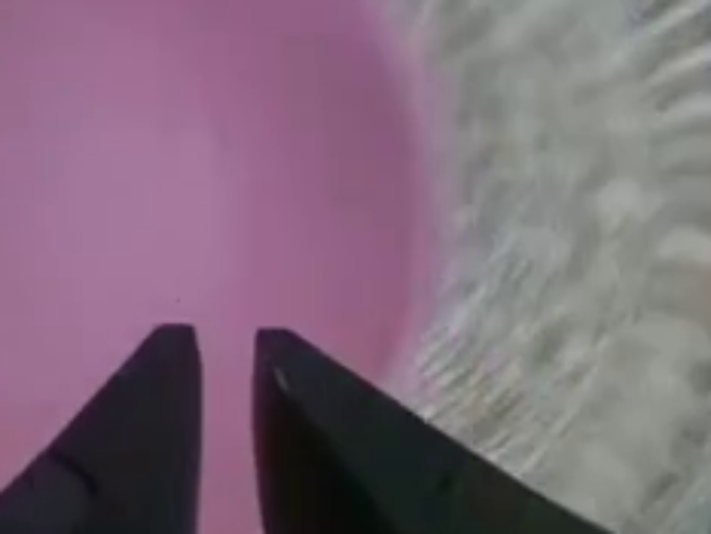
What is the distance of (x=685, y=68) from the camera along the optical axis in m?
0.315

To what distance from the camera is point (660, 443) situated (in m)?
0.306

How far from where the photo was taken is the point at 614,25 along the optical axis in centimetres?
30.7

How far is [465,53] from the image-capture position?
0.286 metres

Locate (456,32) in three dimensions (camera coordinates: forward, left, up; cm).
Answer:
(28.5, -2.7, 6.6)

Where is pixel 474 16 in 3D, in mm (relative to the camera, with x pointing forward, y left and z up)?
(287, -32, 71)

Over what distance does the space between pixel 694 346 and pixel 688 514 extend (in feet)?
0.154

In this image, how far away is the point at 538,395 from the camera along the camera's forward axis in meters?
0.290

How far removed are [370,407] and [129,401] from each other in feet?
0.067

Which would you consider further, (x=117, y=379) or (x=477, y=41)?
(x=477, y=41)

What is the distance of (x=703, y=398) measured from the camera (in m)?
0.311

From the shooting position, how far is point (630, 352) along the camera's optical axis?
0.995 ft

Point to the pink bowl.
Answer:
(25, 163)

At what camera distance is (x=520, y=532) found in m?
0.067

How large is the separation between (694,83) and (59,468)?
28.1cm

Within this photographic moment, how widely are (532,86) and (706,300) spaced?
0.262 ft
